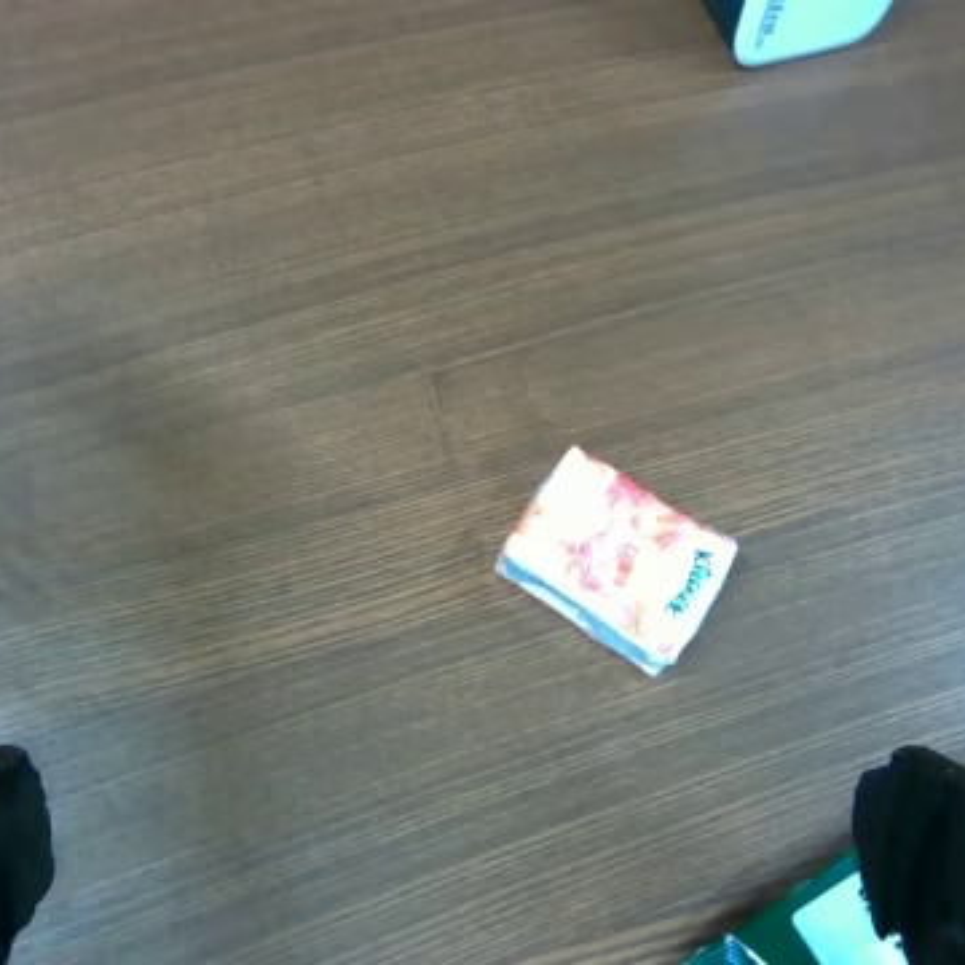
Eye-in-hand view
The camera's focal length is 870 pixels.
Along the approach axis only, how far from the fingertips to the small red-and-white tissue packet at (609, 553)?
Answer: I'd say 20.2 cm.
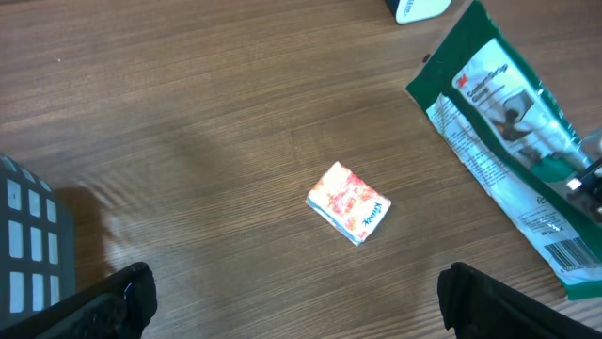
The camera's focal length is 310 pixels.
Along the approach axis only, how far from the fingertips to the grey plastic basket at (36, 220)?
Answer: I'd say 13.7 cm.
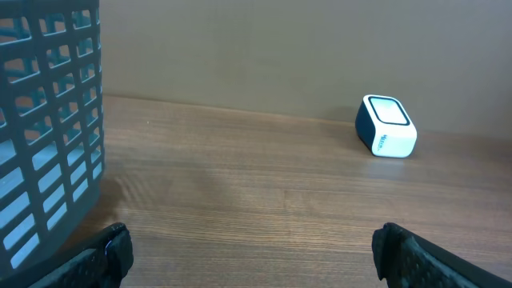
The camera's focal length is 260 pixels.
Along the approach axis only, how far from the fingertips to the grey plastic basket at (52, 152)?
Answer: I'd say 12.1 cm.
